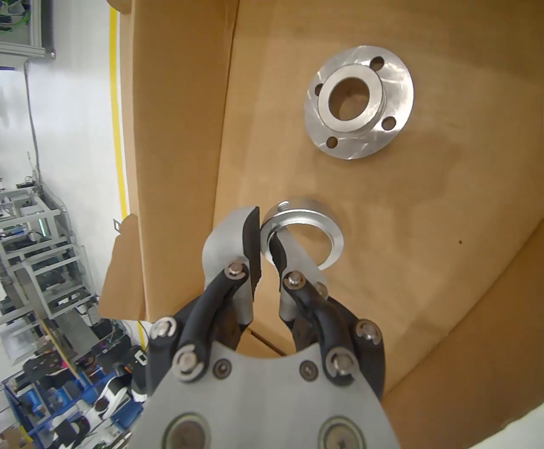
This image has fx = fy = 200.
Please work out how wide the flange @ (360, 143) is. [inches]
2.2 in
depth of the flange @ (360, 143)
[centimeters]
11.2 cm
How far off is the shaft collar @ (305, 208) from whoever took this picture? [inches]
4.4 in
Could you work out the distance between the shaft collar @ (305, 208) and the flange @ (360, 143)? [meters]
0.048 m
